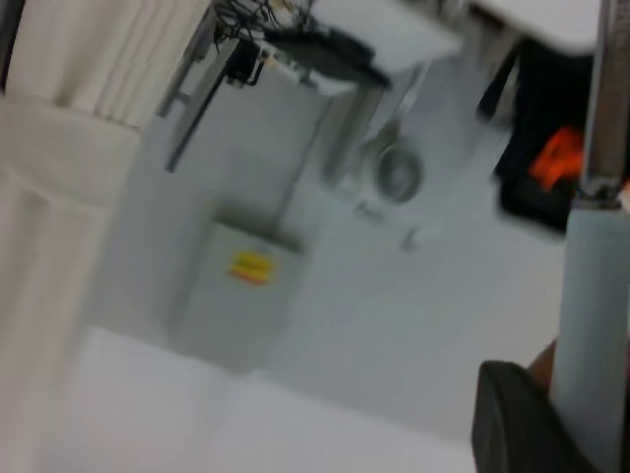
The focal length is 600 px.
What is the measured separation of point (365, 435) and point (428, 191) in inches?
58.59

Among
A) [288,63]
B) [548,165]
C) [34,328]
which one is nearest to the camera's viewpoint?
[34,328]

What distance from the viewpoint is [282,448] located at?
3.426 m

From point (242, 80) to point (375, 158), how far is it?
66.8 centimetres

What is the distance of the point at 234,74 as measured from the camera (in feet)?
6.918

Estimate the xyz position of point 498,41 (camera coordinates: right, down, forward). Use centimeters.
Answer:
(86.2, -91.5, 276.2)

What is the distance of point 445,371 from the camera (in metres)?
3.427

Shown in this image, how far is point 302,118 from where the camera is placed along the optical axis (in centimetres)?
303.7

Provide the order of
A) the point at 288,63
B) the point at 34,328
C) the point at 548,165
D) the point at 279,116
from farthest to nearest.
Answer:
the point at 279,116
the point at 548,165
the point at 288,63
the point at 34,328

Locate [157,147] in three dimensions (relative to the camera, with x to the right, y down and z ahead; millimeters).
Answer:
(-759, -469, 2983)

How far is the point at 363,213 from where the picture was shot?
3.191 metres

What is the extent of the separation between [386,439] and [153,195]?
6.243ft

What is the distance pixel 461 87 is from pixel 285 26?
144.3 centimetres

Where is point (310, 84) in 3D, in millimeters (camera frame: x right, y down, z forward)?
(2, -598, 2278)

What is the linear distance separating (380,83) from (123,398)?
2.375 meters

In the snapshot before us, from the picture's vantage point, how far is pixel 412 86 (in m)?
2.577

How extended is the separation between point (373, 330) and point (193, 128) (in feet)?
6.509

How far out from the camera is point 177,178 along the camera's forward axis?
10.019ft

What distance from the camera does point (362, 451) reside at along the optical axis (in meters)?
3.483

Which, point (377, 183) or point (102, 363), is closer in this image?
point (377, 183)

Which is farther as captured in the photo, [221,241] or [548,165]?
[221,241]

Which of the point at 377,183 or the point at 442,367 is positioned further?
the point at 442,367

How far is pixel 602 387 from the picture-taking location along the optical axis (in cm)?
11.1
